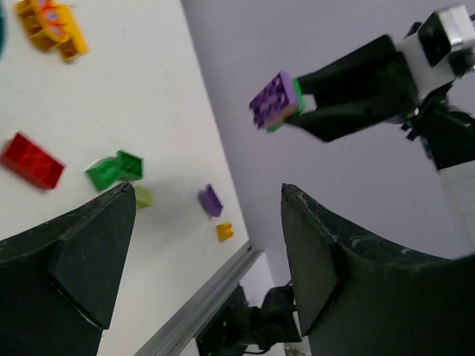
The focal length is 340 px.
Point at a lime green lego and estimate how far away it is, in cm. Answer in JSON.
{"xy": [144, 196], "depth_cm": 47.2}
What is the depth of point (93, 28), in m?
0.514
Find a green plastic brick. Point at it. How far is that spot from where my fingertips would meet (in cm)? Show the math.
Where the fingertips would meet: pixel (206, 191), depth ≈ 14.9 cm
Green plastic brick: pixel (103, 173), depth ≈ 43.0 cm
Ahead = object depth − fingertip depth = 43.0 − 14.9 = 28.1 cm
Right of the fingertips ≈ -14.2 cm
Down from the fingertips ≈ 0.9 cm
Straight-line distance = √(ahead² + right² + down²) = √(28.1² + (-14.2)² + 0.9²) = 31.5 cm
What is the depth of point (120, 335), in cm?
40.8
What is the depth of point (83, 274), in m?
0.094
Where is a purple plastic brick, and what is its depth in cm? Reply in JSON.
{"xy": [209, 200], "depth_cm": 66.1}
